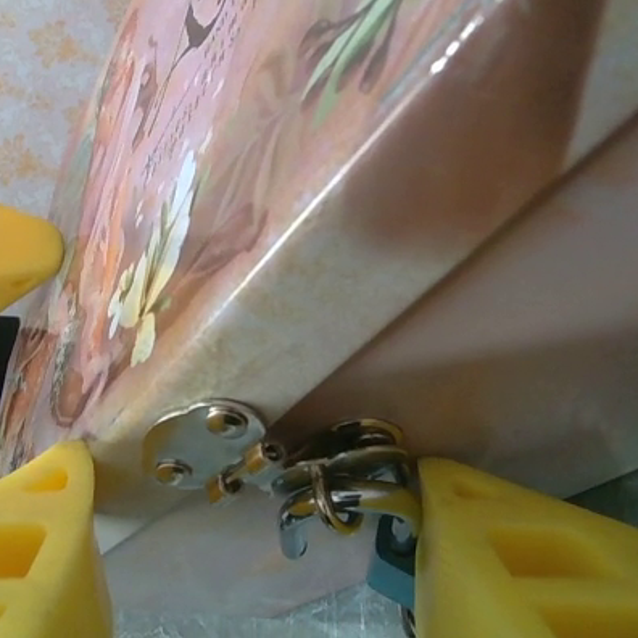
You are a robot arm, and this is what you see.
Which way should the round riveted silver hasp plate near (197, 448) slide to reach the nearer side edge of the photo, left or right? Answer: left
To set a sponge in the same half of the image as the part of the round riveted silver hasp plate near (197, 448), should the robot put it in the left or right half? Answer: left
